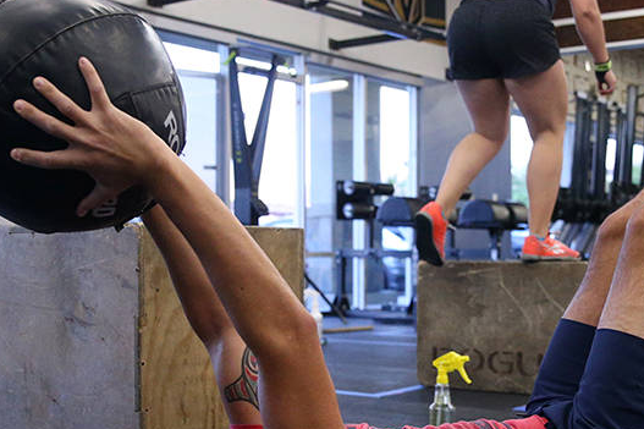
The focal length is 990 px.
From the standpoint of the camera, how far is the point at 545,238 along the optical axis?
382 centimetres

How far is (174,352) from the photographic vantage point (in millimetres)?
2444

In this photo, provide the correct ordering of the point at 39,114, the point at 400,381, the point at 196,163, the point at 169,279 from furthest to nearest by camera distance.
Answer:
the point at 196,163, the point at 400,381, the point at 169,279, the point at 39,114

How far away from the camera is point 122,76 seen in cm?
141

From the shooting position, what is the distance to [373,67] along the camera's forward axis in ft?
35.5

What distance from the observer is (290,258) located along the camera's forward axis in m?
2.76

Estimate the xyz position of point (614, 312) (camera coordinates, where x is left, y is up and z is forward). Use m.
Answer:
(-0.48, -0.16, 1.58)

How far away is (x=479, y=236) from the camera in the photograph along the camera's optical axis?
11908 millimetres

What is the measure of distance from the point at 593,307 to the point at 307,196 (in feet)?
26.8

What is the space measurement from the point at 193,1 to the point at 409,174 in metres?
3.80

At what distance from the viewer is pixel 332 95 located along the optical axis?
35.0ft

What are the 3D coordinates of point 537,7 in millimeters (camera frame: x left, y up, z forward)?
(-771, 740, 3514)

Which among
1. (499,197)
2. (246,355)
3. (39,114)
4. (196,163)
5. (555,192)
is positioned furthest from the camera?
(499,197)

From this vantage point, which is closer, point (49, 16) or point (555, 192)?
point (49, 16)

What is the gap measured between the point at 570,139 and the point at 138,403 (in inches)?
464

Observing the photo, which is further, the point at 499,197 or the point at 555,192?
the point at 499,197

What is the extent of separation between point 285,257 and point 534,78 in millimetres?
1350

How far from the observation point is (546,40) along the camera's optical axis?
11.5ft

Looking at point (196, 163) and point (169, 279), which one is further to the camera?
point (196, 163)

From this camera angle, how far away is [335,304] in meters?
8.93

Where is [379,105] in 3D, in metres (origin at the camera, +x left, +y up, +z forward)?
(-0.66, 1.22, 11.21)

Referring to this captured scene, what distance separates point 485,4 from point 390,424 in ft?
5.05

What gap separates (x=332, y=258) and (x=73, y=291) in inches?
321
